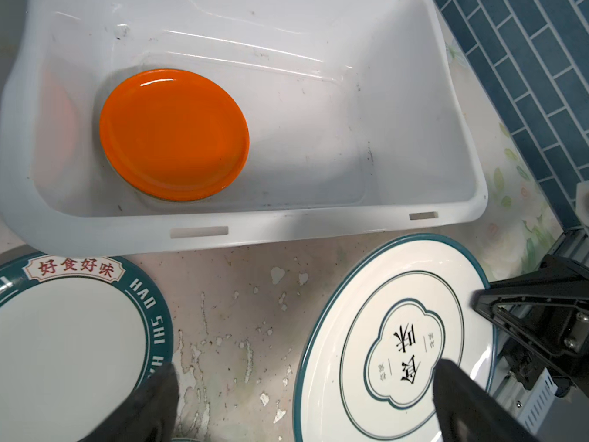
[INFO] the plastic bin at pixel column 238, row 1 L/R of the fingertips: left
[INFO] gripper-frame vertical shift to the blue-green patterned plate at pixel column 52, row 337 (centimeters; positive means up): -12.9
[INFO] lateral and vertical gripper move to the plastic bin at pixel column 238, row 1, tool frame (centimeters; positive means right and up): (-7.8, 13.7)
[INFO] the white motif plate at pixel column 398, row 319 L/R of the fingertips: right
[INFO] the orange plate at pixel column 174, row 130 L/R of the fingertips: left
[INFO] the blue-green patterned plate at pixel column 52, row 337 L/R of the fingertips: left
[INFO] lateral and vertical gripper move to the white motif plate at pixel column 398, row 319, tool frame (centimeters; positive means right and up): (6.7, -6.8)
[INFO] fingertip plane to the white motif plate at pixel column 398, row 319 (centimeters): 8.5
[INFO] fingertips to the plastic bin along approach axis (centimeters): 37.9
